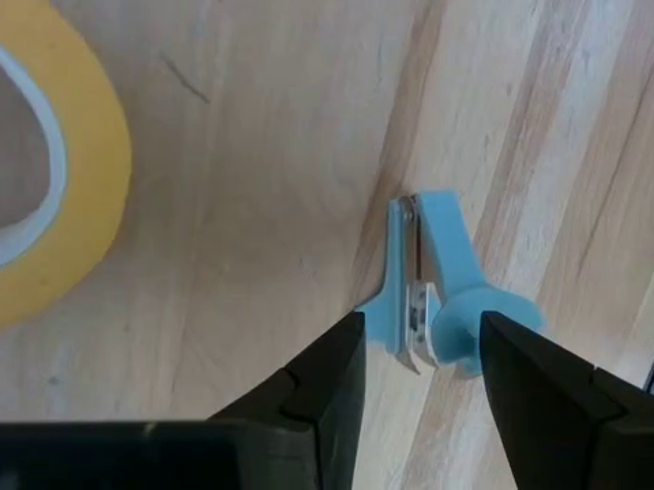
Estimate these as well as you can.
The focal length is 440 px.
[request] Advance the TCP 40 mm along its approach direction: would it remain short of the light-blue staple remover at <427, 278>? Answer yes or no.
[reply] no
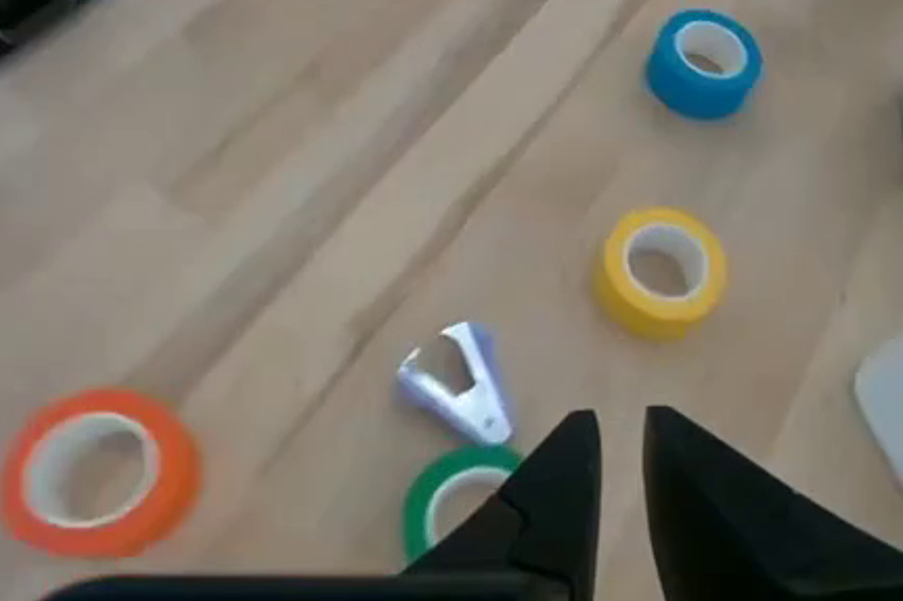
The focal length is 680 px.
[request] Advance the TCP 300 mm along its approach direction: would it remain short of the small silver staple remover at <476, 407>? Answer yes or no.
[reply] no
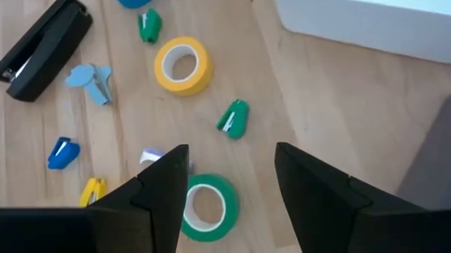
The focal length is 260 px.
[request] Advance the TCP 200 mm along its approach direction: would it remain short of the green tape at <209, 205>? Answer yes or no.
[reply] no
